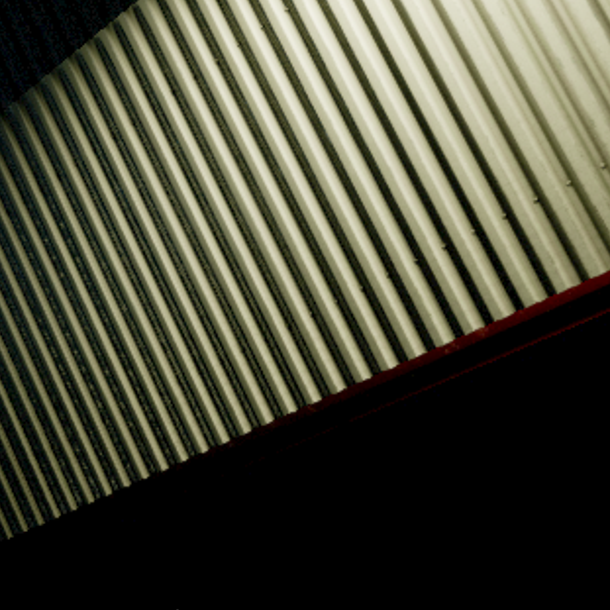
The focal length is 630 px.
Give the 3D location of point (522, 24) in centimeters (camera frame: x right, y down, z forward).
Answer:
(48, -62, 127)

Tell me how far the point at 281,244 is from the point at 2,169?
102cm

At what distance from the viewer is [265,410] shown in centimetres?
186

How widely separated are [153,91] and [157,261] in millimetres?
491

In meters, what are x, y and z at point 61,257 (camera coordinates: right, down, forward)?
(-0.74, -0.16, 2.09)

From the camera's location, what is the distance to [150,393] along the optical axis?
205 cm

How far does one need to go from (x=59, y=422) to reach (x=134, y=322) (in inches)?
18.8

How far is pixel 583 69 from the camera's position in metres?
1.24

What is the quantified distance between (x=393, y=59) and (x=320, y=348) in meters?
0.78

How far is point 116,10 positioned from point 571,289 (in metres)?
1.46

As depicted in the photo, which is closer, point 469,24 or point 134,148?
point 469,24

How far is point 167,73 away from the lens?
1753mm

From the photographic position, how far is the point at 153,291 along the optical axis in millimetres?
1952

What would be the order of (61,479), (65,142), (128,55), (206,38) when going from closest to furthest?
1. (206,38)
2. (128,55)
3. (65,142)
4. (61,479)

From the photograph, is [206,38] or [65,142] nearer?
[206,38]

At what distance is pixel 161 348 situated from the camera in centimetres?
199

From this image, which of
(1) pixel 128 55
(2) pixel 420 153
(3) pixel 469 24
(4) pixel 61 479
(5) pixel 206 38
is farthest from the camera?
(4) pixel 61 479

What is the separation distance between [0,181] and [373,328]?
4.36 feet

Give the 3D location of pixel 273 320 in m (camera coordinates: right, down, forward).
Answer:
(-0.08, 0.03, 1.78)

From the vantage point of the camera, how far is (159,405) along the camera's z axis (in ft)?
6.69

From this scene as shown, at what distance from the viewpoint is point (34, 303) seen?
2192 mm

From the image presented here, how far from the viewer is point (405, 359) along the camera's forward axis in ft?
5.31

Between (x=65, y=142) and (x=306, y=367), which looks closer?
(x=306, y=367)
